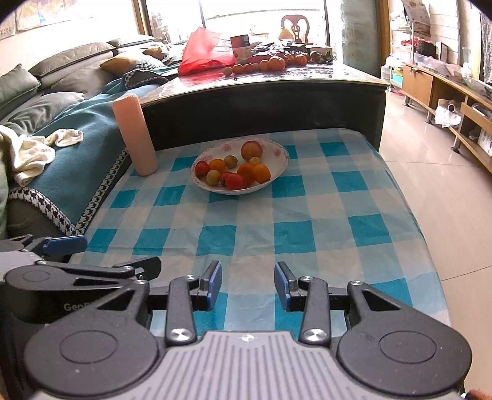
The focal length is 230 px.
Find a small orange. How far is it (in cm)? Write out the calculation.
Position in the image: (262, 174)
Edges: (258, 164), (265, 182)
Apparent span = √((265 − 258)² + (182 − 164)²) = 19 px
Real span ≈ 3.0 cm
Depth = focal length × real span / apparent span = 230 × 3.0 / 19 = 36.3 cm
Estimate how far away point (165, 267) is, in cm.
30.3
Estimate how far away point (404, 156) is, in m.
0.937
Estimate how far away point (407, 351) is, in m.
0.042
